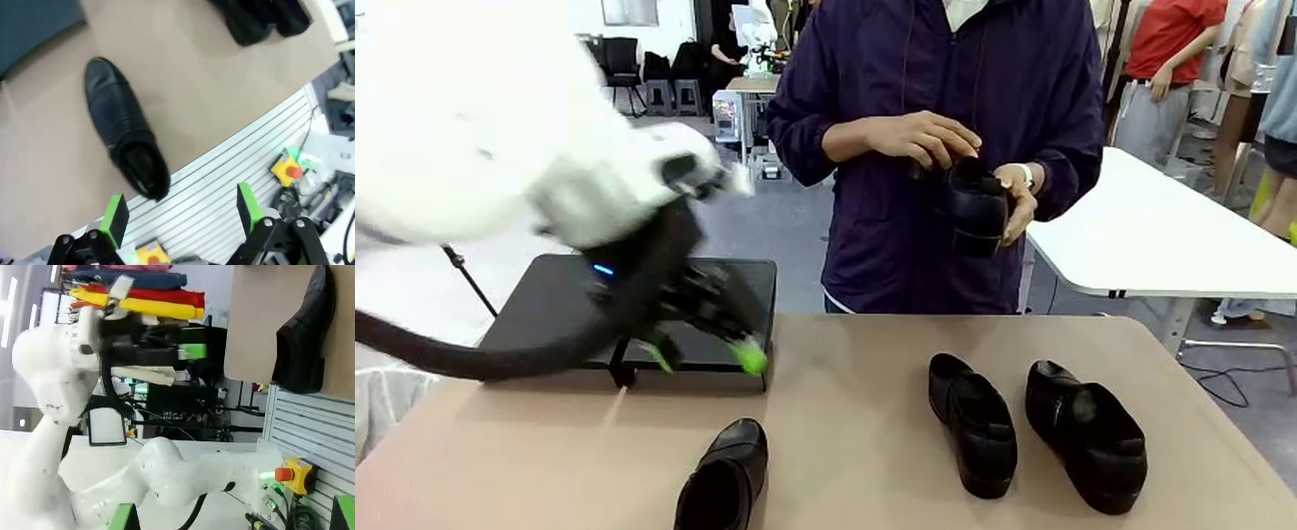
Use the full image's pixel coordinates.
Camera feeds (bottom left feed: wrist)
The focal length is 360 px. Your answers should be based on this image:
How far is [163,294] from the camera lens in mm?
2058

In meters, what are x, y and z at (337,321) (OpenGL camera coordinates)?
(0.308, 0.152, -0.650)

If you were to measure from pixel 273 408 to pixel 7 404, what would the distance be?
16.360 ft

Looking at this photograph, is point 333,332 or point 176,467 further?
point 176,467

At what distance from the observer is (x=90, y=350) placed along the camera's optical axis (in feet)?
1.839

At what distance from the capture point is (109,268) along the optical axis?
6.891ft

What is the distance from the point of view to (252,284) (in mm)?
1018

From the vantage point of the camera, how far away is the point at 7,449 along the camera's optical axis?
3.627 ft

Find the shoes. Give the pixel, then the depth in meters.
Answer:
(304, 332), 0.648 meters

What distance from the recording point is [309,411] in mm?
942

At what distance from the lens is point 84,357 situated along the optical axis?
0.576 meters

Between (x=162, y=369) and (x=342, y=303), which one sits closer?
(x=342, y=303)

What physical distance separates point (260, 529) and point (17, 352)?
87.7 cm

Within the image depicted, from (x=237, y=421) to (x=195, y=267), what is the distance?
7.336ft

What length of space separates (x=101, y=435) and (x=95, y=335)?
2.278ft

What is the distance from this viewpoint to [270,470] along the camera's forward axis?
99.2cm

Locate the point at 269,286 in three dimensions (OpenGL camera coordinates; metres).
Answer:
(0.239, 0.299, -0.916)

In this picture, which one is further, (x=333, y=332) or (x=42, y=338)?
(x=333, y=332)
